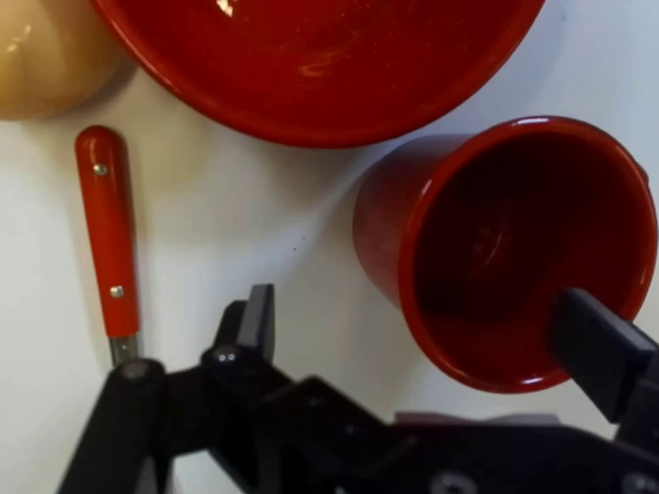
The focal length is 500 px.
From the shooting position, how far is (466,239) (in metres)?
0.241

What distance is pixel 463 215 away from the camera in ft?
0.780

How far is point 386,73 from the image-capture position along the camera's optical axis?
0.203 m

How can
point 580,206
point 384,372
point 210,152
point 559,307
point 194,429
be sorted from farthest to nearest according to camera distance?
point 384,372
point 210,152
point 580,206
point 559,307
point 194,429

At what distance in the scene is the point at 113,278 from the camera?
0.208 meters

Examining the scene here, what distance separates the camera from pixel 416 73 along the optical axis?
0.194 metres

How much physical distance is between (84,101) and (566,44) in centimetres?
21.7

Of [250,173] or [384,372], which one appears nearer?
[250,173]

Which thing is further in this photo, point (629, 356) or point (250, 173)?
point (250, 173)

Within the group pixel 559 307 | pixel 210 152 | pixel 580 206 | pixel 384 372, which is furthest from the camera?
pixel 384 372

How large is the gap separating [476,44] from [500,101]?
6.3 cm

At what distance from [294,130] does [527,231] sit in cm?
11.8

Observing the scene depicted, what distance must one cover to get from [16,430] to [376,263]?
0.181 metres

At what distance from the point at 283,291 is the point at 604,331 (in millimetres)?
139

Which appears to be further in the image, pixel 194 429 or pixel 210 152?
pixel 210 152

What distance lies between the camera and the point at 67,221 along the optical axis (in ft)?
0.692

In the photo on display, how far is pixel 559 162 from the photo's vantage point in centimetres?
18.5

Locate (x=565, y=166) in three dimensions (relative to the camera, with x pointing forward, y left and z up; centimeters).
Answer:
(18.4, -8.5, 2.9)

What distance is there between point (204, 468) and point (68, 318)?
9.8 cm

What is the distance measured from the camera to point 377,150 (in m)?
0.232

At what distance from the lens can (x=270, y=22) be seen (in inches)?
8.31

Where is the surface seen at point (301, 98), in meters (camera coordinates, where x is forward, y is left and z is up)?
(0.193, 0.011, 0.057)

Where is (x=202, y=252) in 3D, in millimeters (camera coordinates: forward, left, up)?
(226, 57, -3)
